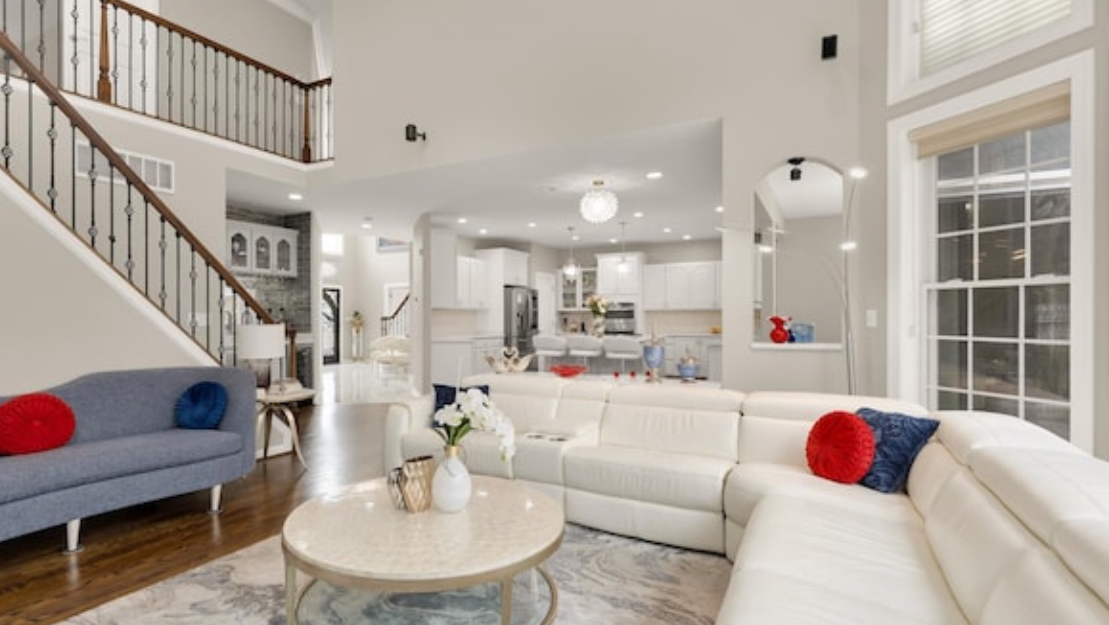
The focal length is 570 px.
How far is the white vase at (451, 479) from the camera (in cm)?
226.0
